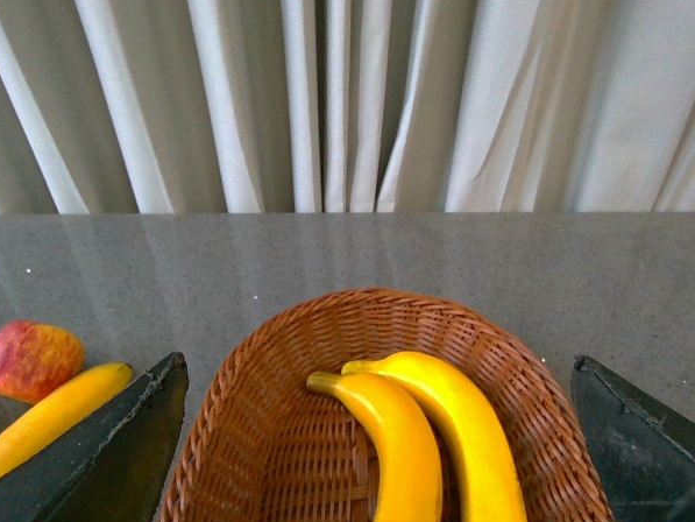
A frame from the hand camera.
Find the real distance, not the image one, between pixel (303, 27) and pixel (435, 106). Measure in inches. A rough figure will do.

approximately 7 in

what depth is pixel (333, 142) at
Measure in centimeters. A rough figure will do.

approximately 59 cm

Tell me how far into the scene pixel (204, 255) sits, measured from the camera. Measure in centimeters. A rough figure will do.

approximately 58 cm

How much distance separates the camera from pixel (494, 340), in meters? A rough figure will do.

approximately 0.36 m

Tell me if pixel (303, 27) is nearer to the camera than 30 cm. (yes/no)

no

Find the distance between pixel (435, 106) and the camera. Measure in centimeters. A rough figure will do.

approximately 59 cm

